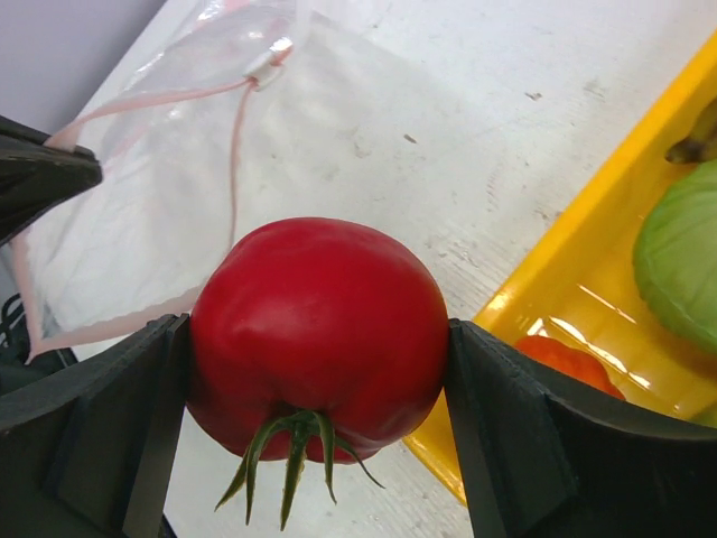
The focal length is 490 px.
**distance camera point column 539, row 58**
36.1 cm

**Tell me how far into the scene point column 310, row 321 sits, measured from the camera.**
11.9 cm

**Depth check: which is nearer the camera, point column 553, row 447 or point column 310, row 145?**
point column 553, row 447

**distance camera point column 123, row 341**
11.0 cm

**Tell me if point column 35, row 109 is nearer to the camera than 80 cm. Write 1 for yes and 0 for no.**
1

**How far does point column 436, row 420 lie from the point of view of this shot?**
27.1 cm

